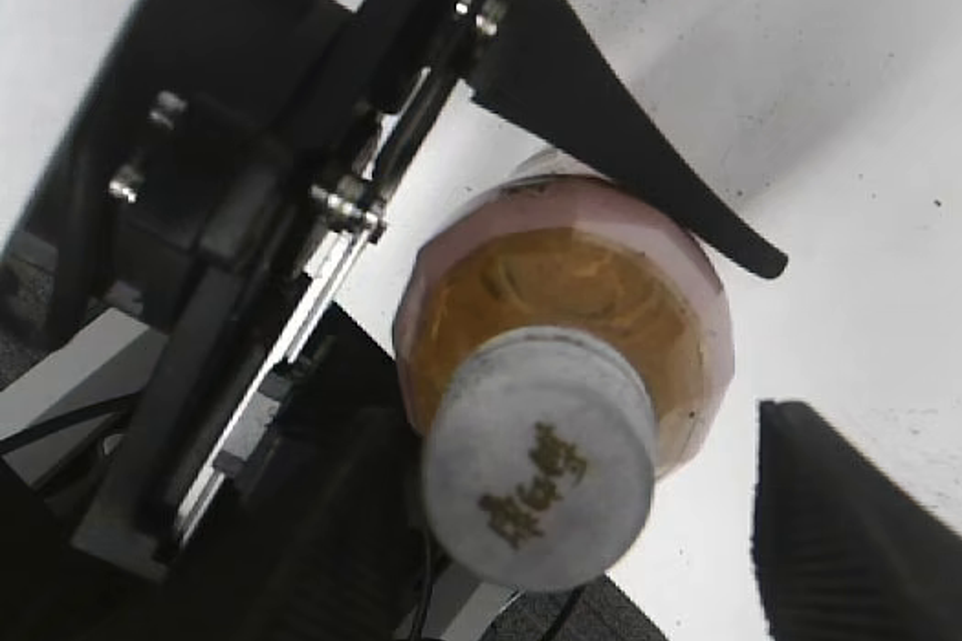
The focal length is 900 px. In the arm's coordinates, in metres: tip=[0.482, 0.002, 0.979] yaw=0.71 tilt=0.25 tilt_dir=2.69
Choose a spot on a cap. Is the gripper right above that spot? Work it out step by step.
Cap: at (539, 458)
Where the gripper would land: (582, 474)
Error right in the image ≈ -0.005 m
Error up in the image ≈ 0.007 m
Image right, in the arm's axes = (cos(yaw), sin(yaw)) = (cos(0.71), sin(0.71)) = (0.758, 0.652)
Image up, in the arm's axes = (-sin(yaw), cos(yaw)) = (-0.652, 0.758)
Move = error right × image right + error up × image up = -0.005 × (0.758, 0.652) + 0.007 × (-0.652, 0.758) = (-0.008, 0.002) m
New position = tip + move = (0.482, 0.002) + (-0.008, 0.002) = (0.474, 0.004) m
Distance to move = √((-0.008)² + 0.002²) = 0.008 m
Lined up (within 0.02 m)? 0.008 < 0.02, so yes
